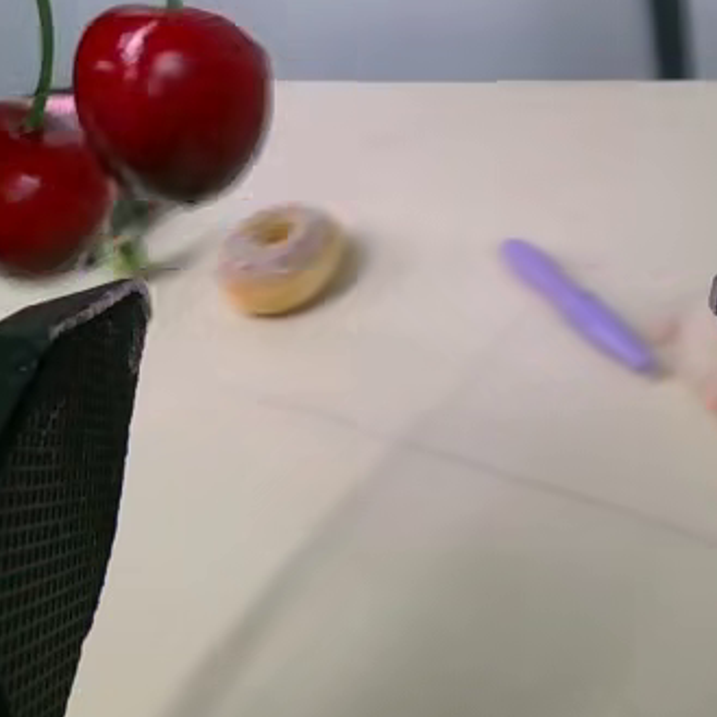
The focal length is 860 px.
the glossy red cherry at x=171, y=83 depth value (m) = 0.12
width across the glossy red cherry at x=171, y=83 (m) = 0.03
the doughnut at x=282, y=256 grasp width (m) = 0.07
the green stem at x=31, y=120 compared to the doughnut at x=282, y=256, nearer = green stem
